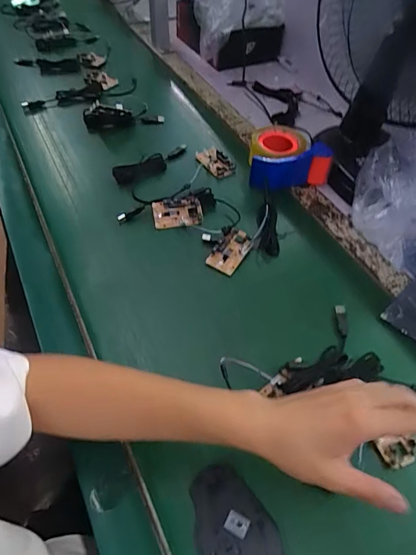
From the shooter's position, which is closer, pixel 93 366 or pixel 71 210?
pixel 93 366

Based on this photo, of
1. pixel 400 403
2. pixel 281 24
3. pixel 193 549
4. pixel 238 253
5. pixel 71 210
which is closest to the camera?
pixel 400 403

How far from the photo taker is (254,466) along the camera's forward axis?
1.467 feet

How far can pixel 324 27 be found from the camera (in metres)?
0.573

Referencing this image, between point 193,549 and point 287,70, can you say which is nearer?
point 193,549

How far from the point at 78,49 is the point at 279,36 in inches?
23.05

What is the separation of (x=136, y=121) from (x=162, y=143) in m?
0.083

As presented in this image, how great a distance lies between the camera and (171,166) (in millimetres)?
771

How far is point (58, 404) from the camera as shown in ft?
1.169

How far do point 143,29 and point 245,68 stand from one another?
1.525ft

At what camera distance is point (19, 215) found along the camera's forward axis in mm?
679

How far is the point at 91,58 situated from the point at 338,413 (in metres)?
1.157

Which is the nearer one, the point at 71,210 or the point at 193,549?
the point at 193,549

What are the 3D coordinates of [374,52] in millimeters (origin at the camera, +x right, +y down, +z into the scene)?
(273, -368, 649)

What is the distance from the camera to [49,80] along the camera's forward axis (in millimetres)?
1075

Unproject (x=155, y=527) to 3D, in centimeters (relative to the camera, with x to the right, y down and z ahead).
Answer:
(-5.1, 24.1, 38.2)

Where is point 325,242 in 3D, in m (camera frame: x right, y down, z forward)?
(0.191, -0.056, 0.644)

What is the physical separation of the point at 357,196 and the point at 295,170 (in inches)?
4.70

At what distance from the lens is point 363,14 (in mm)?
528

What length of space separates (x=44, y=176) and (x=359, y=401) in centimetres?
67.2

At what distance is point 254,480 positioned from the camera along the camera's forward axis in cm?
44.2

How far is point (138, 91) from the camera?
1.034 meters

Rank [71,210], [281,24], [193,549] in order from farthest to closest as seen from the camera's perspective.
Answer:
[281,24]
[71,210]
[193,549]
